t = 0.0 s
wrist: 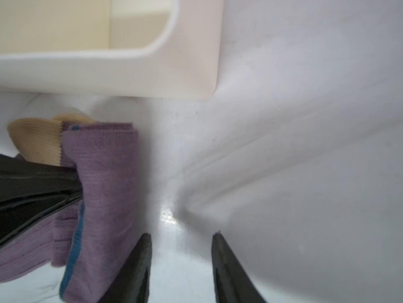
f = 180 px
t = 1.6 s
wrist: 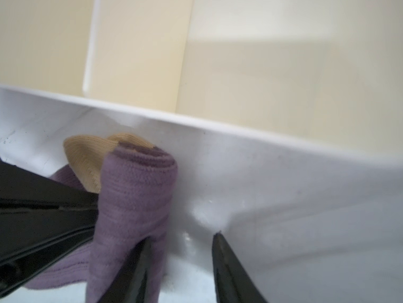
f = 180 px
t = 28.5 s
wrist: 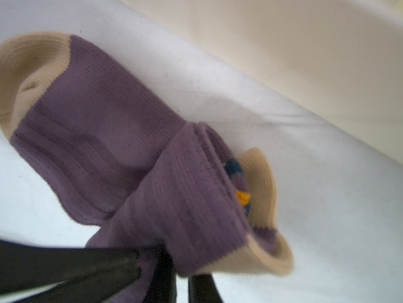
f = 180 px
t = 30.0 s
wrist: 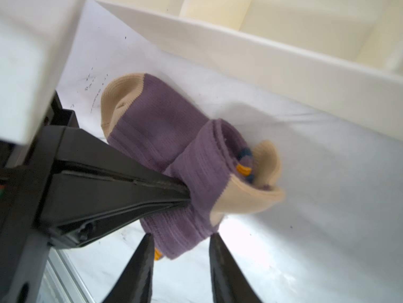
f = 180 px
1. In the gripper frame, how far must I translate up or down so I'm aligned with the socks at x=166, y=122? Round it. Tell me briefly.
Offset is 0.03 m up.
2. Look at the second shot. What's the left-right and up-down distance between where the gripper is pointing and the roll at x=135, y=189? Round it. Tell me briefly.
Shift it 0.02 m left and 0.03 m up.
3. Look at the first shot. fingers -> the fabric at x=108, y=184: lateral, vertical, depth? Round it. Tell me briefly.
Roughly 0.03 m left, 0.03 m up and 0.01 m forward.
